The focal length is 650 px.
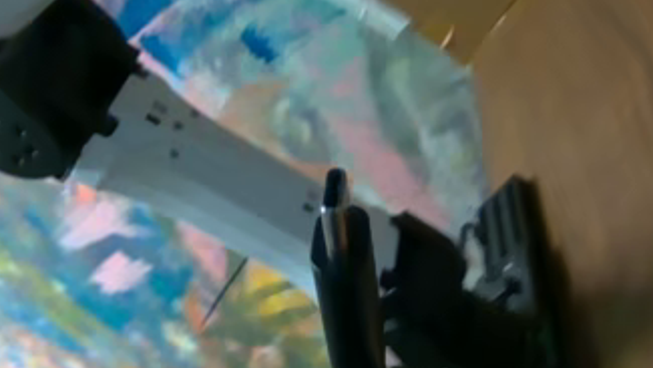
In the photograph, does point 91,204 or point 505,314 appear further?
point 91,204

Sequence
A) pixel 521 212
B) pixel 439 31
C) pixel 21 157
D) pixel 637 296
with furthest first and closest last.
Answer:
pixel 439 31 > pixel 521 212 > pixel 637 296 > pixel 21 157

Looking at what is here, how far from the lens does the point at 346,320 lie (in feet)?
0.276

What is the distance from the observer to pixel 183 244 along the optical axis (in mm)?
1282

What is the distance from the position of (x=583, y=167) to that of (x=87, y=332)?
1.247 metres

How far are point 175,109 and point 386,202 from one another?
79.4cm

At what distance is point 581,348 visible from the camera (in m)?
0.464

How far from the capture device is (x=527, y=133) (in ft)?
2.244

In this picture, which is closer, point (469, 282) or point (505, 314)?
point (505, 314)

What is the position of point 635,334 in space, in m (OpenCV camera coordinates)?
(0.205, 0.100, 0.424)

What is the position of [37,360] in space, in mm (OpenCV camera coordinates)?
(-692, 424, 1575)

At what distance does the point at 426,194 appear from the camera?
1119 mm

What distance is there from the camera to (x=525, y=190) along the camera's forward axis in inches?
24.15

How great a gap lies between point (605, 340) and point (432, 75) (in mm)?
608

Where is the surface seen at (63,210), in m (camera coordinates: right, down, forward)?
(-0.500, 0.050, 1.254)

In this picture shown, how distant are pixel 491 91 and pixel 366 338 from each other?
77.7 cm

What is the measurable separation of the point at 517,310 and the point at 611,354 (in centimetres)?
8.3

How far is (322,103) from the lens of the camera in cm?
104.0

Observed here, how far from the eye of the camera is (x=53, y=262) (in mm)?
1352

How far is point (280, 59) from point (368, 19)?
0.500 feet

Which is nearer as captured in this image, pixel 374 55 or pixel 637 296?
pixel 637 296

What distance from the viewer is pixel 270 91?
103.6 centimetres

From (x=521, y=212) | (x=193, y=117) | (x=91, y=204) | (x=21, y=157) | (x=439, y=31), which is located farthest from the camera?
(x=91, y=204)
